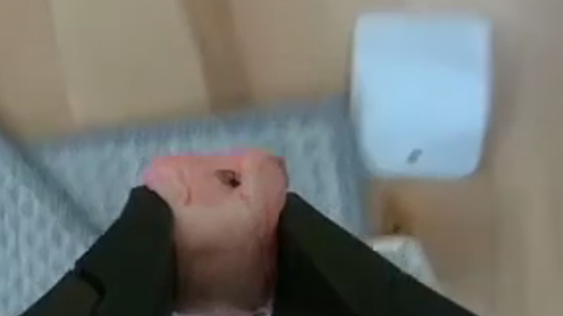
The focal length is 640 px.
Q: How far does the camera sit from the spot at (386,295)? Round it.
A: I'd say 3 in.
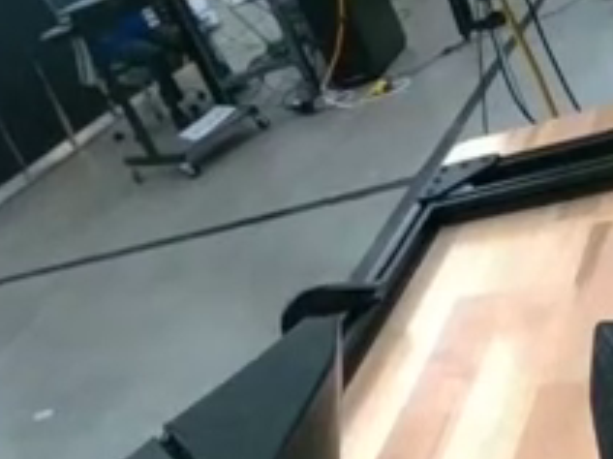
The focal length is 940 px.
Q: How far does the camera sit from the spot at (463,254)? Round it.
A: I'd say 34 in.
